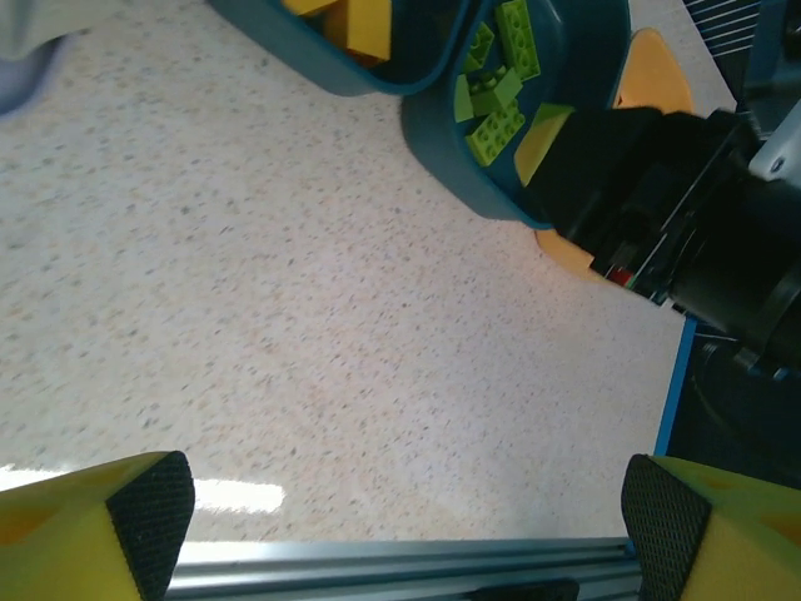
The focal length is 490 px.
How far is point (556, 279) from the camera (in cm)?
51.6
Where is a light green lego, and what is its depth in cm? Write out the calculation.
Location: (493, 93)
Edge pixels: (488, 73), (502, 108)
Size in pixels = √((502 − 488)² + (108 − 73)²) = 38 px
Actual size ≈ 2.9 cm
Depth = focal length × actual size ÷ size in pixels = 490 × 2.9 ÷ 38 = 37.4 cm
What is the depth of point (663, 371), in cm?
71.2
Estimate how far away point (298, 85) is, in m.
0.315
